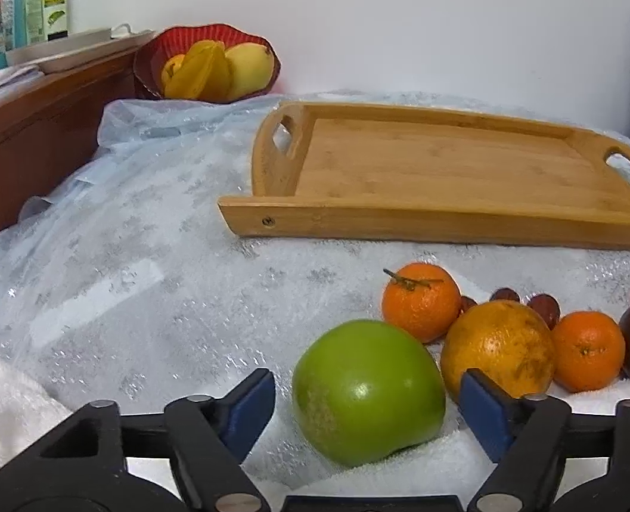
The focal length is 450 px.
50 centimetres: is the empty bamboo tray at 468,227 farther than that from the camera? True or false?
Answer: false
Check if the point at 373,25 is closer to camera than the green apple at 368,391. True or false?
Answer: false
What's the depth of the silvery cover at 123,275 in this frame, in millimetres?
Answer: It's 276 millimetres away.
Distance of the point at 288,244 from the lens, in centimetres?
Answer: Roughly 29.0 centimetres from the viewpoint.
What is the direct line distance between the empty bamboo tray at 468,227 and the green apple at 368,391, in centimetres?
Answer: Best guess: 16.7 centimetres.
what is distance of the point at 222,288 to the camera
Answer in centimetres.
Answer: Maybe 25.8 centimetres.
